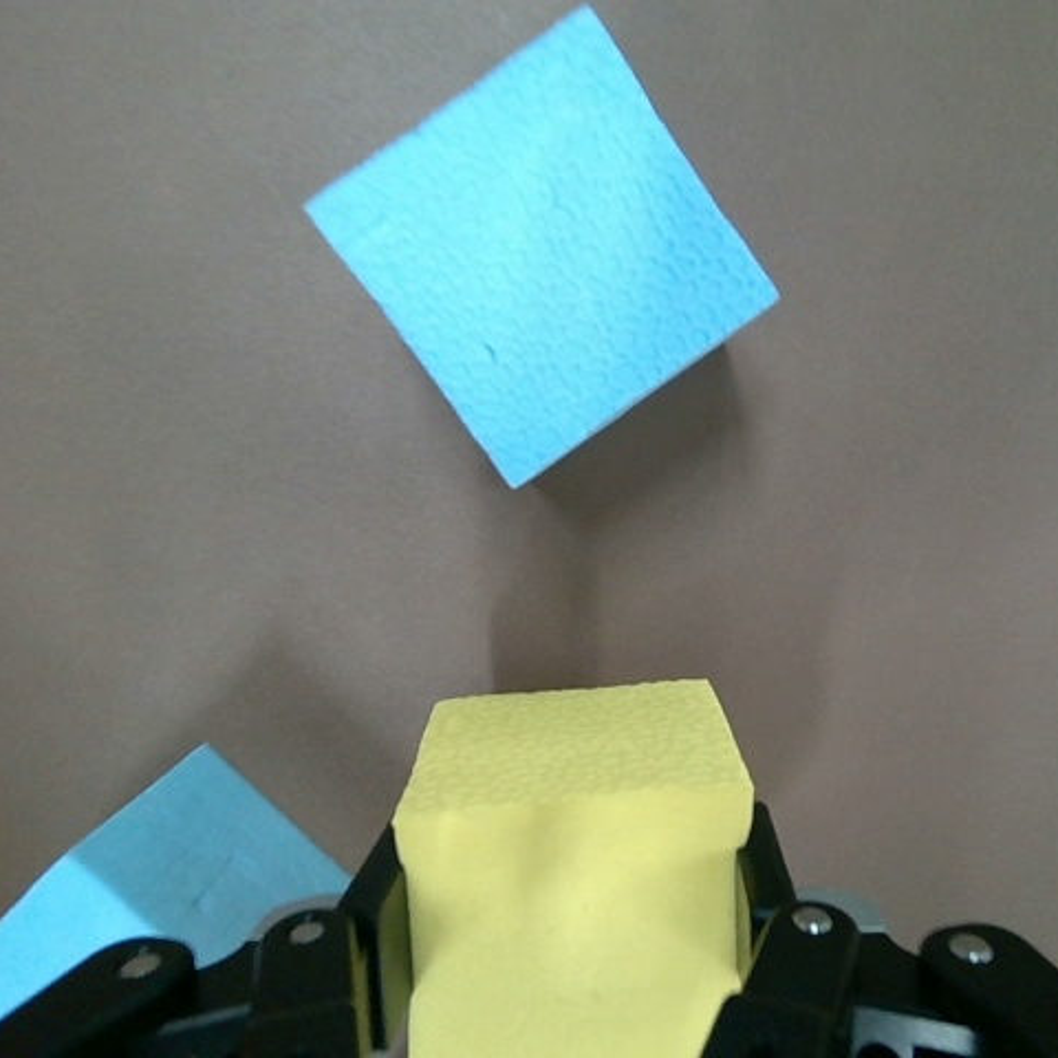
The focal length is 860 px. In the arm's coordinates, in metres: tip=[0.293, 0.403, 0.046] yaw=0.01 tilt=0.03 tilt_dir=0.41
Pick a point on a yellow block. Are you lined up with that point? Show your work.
Yellow block: at (571, 825)
Spot straight below the gripper: (581, 842)
Offset right in the picture ≈ 0.000 m
Offset up in the picture ≈ 0.019 m
Picture right, in the arm's axes = (cos(yaw), sin(yaw)) = (cos(0.01), sin(0.01)) = (1.000, 0.010)
Picture up, in the arm's axes = (-sin(yaw), cos(yaw)) = (-0.010, 1.000)
Move = offset right * picture right + offset up * picture up = 0.000 * (1.000, 0.010) + 0.019 * (-0.010, 1.000) = (0.000, 0.019) m
Goal = tip + move = (0.293, 0.403) + (0.000, 0.019) = (0.293, 0.422) m
Distance to move = sqrt(0.000^2 + 0.019^2) = 0.019 m
Lined up (within 0.02 m)? 0.019 < 0.02, so yes
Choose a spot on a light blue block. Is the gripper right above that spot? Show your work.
Light blue block: at (536, 236)
Spot straight below the gripper: (581, 842)
Offset right in the picture ≈ -0.005 m
Offset up in the picture ≈ 0.111 m
Picture right, in the arm's axes = (cos(yaw), sin(yaw)) = (cos(0.01), sin(0.01)) = (1.000, 0.010)
Picture up, in the arm's axes = (-sin(yaw), cos(yaw)) = (-0.010, 1.000)
Move = offset right * picture right + offset up * picture up = -0.005 * (1.000, 0.010) + 0.111 * (-0.010, 1.000) = (-0.006, 0.111) m
Goal = tip + move = (0.293, 0.403) + (-0.006, 0.111) = (0.287, 0.514) m
Distance to move = sqrt((-0.006)^2 + 0.111^2) = 0.111 m
Lined up (within 0.02 m)? 0.111 >= 0.02, so no
